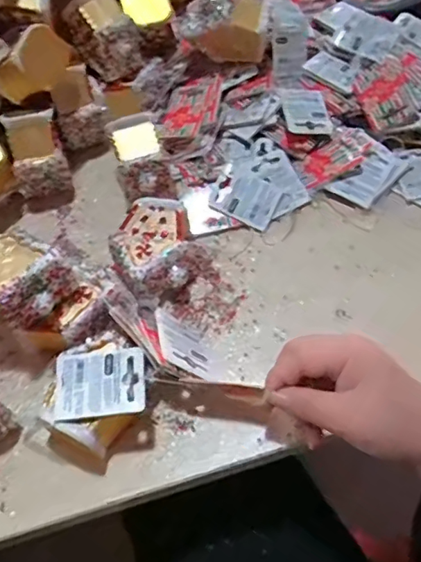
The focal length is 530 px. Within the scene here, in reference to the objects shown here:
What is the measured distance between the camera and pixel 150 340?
14.92 inches

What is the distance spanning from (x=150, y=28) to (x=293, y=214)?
258mm

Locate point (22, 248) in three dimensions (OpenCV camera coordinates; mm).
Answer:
(-134, -24, 376)

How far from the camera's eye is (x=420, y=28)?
0.531m

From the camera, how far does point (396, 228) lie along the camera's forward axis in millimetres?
465

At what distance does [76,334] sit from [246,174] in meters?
0.211

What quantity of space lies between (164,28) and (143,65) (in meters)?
0.045

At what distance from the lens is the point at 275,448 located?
37.9 centimetres

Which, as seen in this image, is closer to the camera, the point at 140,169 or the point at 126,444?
the point at 126,444

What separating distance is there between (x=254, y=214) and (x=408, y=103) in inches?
7.12

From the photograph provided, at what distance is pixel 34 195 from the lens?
1.669 feet

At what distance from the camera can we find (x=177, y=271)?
1.395ft

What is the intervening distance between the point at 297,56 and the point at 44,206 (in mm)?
301

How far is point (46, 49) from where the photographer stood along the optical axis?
0.459m

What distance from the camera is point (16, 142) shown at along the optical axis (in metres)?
0.465

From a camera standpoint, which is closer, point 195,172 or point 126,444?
point 126,444

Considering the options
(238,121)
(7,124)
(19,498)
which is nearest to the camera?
(19,498)

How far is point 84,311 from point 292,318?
0.535 ft

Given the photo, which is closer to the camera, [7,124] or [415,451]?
[415,451]

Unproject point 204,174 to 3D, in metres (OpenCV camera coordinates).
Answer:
(-0.006, -0.101, 0.494)

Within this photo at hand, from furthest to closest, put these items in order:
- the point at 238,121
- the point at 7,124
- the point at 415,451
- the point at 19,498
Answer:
the point at 238,121, the point at 7,124, the point at 19,498, the point at 415,451

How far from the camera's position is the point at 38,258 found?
0.367m

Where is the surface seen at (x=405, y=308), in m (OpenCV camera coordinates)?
(0.158, 0.021, 0.430)
